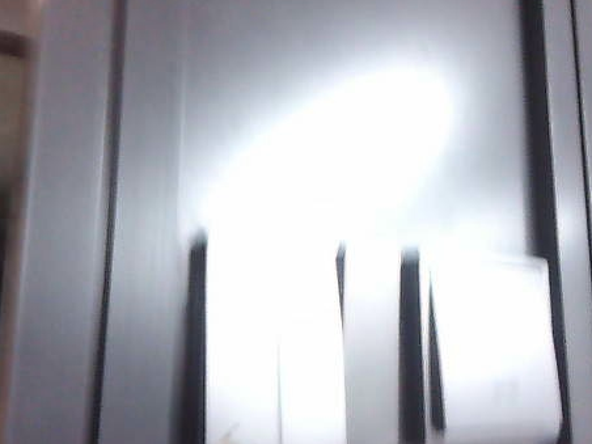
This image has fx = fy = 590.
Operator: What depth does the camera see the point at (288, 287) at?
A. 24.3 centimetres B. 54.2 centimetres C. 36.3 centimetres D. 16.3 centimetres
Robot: A
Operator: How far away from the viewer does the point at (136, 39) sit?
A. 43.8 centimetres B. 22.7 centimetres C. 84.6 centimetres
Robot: B
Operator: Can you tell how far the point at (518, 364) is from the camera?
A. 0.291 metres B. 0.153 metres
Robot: A
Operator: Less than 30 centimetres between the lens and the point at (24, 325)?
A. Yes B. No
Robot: A
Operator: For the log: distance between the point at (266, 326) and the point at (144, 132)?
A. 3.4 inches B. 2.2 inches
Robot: A
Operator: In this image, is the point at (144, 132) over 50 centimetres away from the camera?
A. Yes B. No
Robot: B
